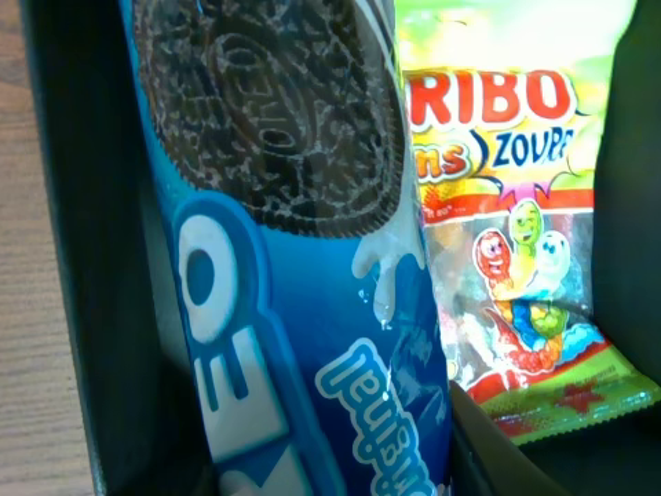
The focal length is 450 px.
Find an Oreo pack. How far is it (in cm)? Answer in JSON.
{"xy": [267, 80], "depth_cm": 6.1}
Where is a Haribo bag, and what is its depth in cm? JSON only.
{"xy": [506, 59], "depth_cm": 17.1}
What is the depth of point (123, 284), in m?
0.128
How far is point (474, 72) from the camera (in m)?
0.169
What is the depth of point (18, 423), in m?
0.168
